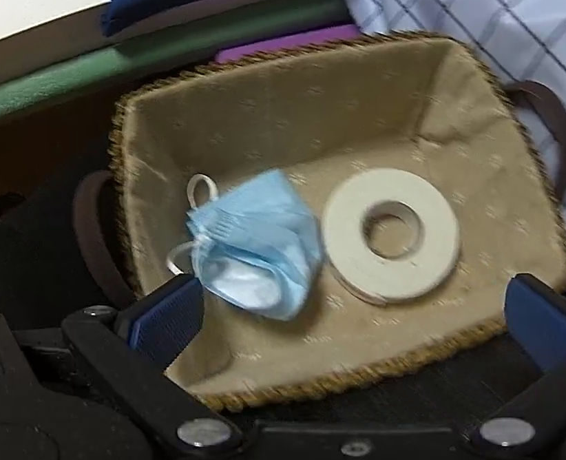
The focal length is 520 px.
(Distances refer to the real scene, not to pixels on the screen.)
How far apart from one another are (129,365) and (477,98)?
0.284 metres

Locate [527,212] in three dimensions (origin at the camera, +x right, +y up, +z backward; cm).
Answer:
(14.2, 0.8, -27.7)

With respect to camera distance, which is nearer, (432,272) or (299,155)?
(432,272)

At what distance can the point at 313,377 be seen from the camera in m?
0.237

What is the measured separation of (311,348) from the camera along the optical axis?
12.23 inches

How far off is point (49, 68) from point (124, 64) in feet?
0.226

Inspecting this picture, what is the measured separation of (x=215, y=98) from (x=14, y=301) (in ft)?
0.564

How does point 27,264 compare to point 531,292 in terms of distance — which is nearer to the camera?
point 531,292

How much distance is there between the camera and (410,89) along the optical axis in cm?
33.4

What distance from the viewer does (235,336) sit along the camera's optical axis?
1.058ft

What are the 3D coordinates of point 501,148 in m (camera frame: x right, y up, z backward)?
(0.133, 0.048, -0.293)

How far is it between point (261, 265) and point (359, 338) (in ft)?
0.239

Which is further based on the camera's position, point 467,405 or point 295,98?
point 295,98

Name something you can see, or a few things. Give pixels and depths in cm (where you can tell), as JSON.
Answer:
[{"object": "tan cloth-lined basket", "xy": [285, 98], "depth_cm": 31.8}, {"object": "white foam ring", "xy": [392, 236]}, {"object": "crumpled blue face mask", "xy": [257, 257], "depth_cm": 31.0}]

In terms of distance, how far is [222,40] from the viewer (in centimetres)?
41.5

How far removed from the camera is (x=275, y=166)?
36.3cm

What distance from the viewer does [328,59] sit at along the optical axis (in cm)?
30.3

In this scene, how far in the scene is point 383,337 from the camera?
0.956 feet
